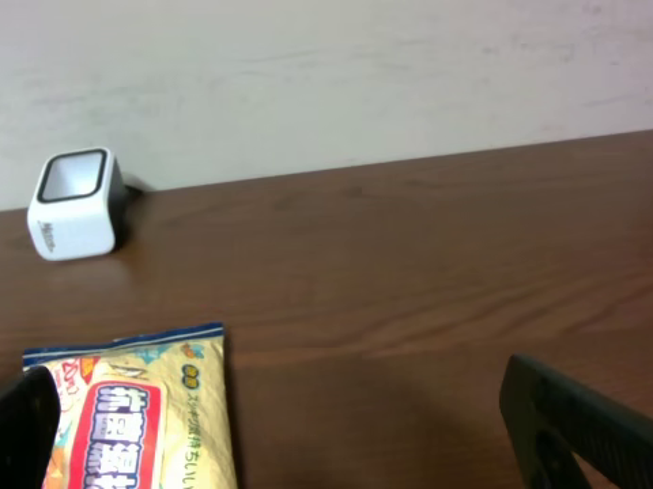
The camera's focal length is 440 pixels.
| side offset from the gripper to the packet at pixel [143, 429] | Left 0.068 m |
| jaw tips to the packet at pixel [143, 429] forward along the gripper's axis | 0.099 m |
| gripper-frame up/down to the packet at pixel [143, 429] | Down 0.117 m |
